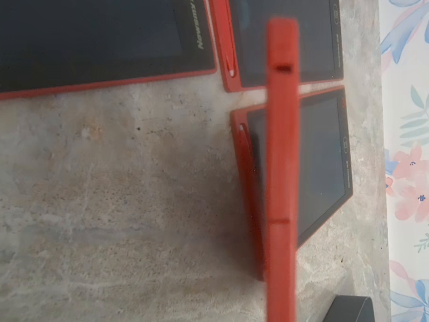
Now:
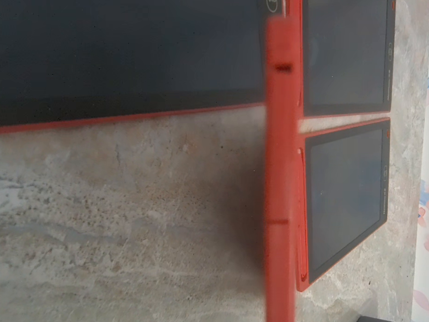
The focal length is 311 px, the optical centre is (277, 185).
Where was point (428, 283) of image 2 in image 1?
[403, 251]
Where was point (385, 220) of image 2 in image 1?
[351, 194]
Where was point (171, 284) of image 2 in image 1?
[91, 298]
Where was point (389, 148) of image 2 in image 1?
[347, 118]
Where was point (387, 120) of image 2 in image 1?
[341, 89]
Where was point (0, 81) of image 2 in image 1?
out of view
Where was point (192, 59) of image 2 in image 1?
[78, 21]
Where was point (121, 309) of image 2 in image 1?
out of view
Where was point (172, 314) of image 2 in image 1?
out of view
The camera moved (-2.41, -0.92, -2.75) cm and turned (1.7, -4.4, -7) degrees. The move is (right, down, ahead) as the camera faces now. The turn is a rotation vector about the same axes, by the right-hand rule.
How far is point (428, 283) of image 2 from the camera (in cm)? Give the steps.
Match in image 1: (403, 251)
Lens distortion: small, but non-square pixels can throw off triangulation
Depth by eye ≈ 66.3 cm
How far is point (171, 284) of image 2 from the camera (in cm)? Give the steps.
Match in image 1: (91, 298)
Lens distortion: small, but non-square pixels can throw off triangulation
Depth by eye ≈ 19.5 cm
